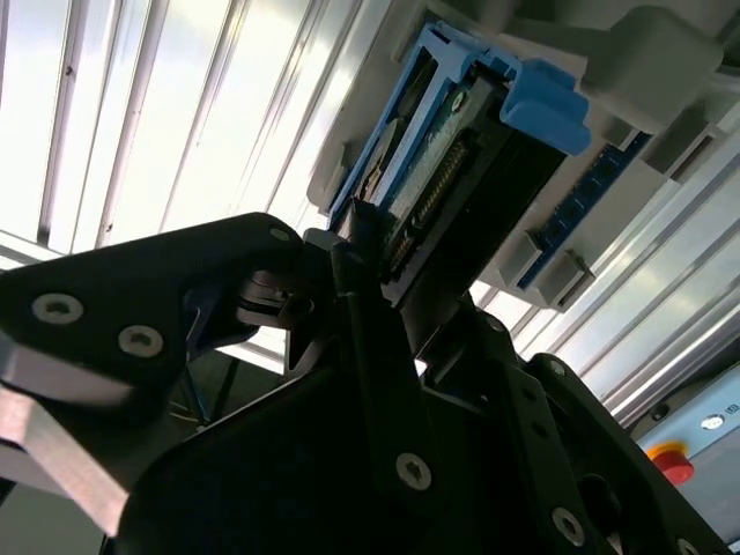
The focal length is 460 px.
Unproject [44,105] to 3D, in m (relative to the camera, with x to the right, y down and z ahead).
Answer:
(-0.206, -0.108, 0.288)

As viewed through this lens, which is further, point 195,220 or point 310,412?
point 195,220

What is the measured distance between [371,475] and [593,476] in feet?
0.187

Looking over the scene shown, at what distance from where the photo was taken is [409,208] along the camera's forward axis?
118 millimetres

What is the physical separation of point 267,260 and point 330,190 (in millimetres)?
201

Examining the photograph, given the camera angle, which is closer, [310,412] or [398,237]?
[310,412]

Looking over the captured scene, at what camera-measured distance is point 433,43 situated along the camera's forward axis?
6.26 inches

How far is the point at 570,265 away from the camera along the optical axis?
12.57 inches

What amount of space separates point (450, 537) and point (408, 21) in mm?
260

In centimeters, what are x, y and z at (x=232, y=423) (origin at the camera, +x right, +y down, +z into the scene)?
(-2.0, 2.2, 6.8)

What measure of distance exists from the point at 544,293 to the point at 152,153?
0.290m

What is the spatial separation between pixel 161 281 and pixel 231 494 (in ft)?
0.131

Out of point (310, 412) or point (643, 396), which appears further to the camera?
point (643, 396)

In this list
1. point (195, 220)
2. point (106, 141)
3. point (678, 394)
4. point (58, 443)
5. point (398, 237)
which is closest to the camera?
point (58, 443)

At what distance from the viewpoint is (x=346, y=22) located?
0.260 meters

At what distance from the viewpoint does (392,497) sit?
0.197 ft

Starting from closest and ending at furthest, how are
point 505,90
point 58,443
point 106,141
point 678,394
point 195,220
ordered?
point 58,443, point 505,90, point 106,141, point 195,220, point 678,394

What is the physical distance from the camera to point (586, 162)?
292 millimetres

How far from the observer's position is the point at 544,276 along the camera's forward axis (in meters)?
0.336

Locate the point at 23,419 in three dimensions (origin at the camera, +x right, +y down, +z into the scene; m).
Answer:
(-0.050, 0.021, 0.065)

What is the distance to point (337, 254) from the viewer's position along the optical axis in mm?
115

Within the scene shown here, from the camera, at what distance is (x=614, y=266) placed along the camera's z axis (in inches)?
13.49

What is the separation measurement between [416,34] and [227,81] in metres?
0.117
